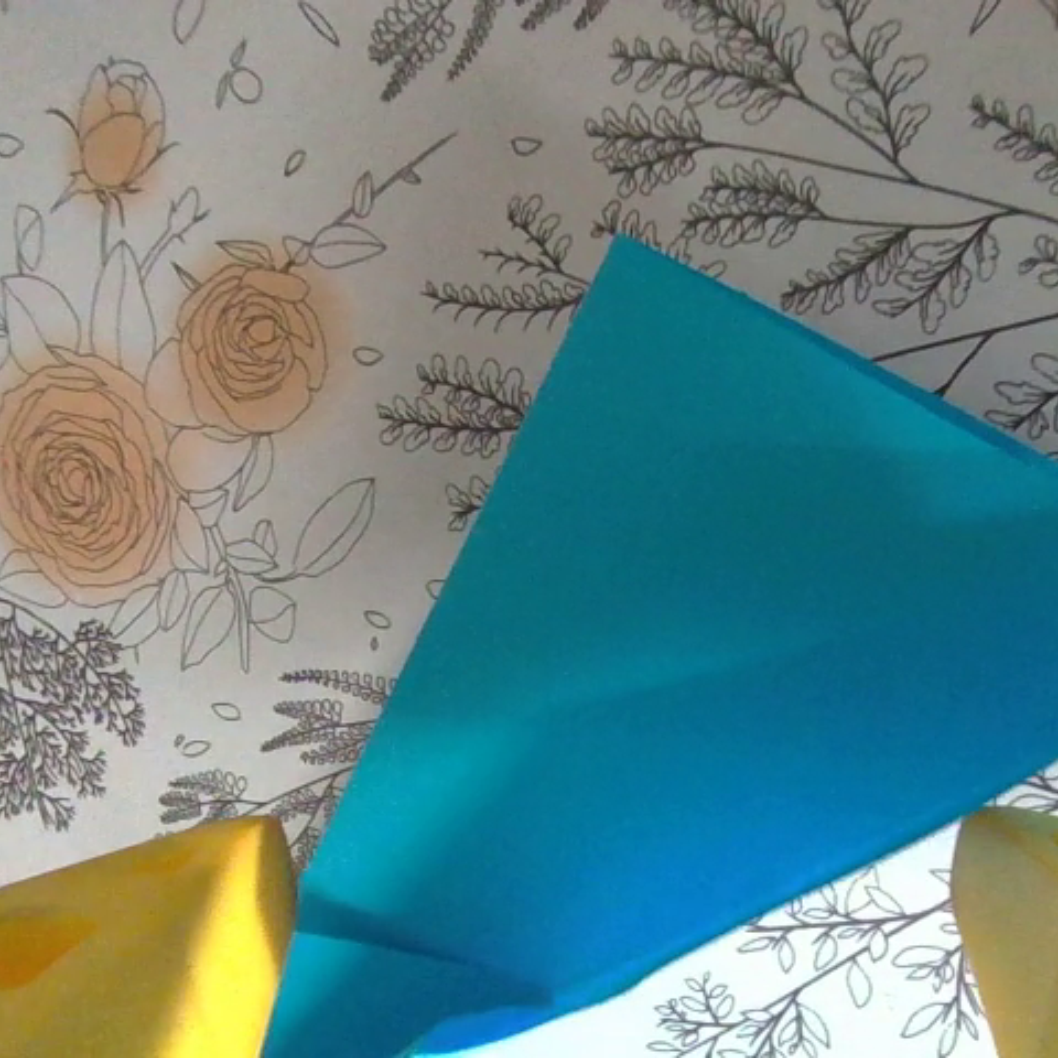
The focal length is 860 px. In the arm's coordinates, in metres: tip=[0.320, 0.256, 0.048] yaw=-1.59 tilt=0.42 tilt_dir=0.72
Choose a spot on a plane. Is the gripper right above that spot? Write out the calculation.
Plane: pixel (785, 662)
Going straight down, the gripper lands at: (665, 787)
Offset right in the image ≈ 0.016 m
Offset up in the image ≈ 0.017 m
Image right, in the arm's axes = (cos(yaw), sin(yaw)) = (cos(-1.59), sin(-1.59)) = (-0.019, -1.000)
Image up, in the arm's axes = (-sin(yaw), cos(yaw)) = (1.000, -0.019)
Move = offset right × image right + offset up × image up = 0.016 × (-0.019, -1.000) + 0.017 × (1.000, -0.019) = (0.017, -0.016) m
Target = tip + move = (0.320, 0.256) + (0.017, -0.016) = (0.337, 0.240) m
Length of the move = √(0.017² + (-0.016)²) = 0.023 m
Lined up (within 0.02 m)? 0.023 ≥ 0.02, so no
